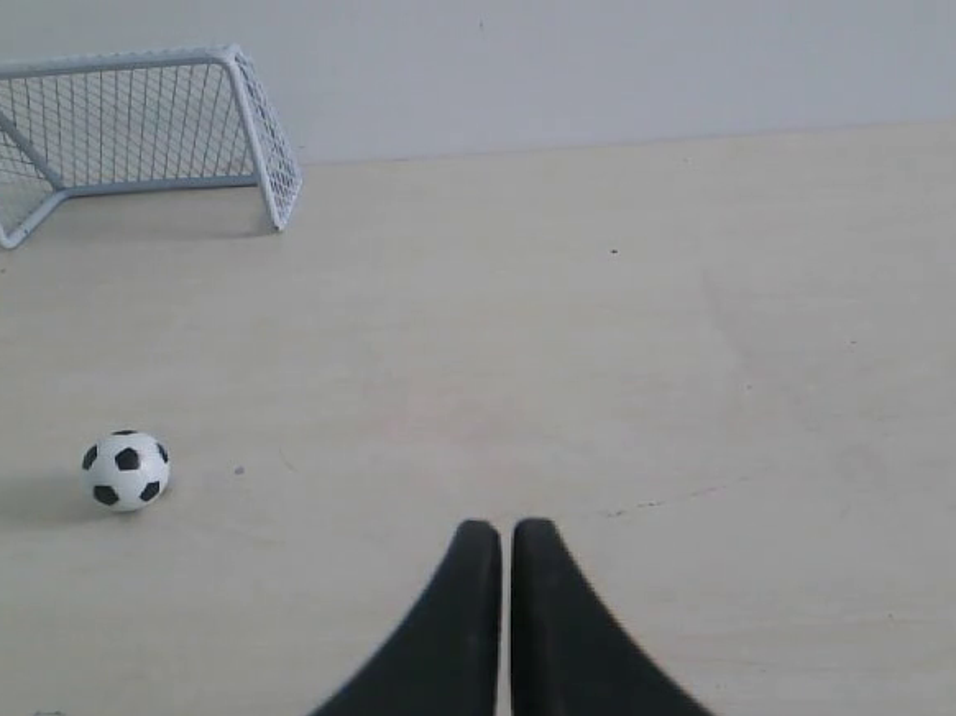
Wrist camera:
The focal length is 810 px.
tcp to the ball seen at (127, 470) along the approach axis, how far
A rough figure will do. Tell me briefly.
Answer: Something like 21 centimetres.
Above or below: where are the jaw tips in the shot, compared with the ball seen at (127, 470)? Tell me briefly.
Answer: In the shot, the jaw tips are below the ball seen at (127, 470).
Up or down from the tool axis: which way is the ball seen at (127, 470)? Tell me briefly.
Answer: It's down.
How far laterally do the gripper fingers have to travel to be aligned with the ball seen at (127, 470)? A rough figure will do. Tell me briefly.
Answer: 16 centimetres to the left, roughly.
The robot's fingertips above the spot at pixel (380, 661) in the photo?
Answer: Yes.
